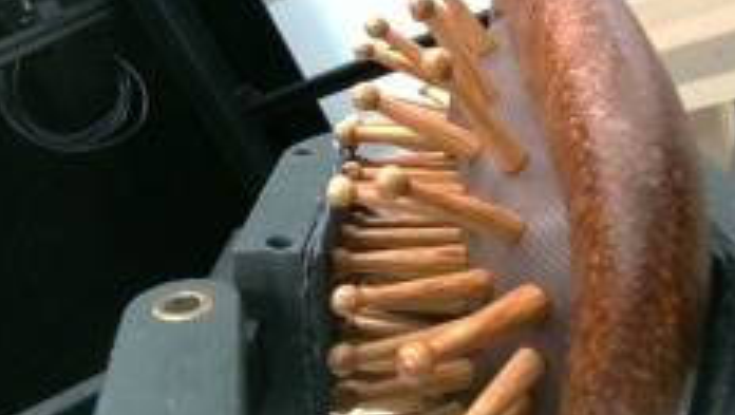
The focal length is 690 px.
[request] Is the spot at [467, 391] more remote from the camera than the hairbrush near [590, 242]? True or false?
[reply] true
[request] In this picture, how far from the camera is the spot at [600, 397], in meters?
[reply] 0.065 m
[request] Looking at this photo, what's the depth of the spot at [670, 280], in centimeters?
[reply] 6.5 cm
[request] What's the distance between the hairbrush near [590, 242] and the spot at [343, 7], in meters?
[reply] 1.490 m
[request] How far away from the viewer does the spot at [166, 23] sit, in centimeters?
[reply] 135.9 cm
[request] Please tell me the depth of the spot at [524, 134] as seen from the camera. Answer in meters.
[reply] 0.090 m
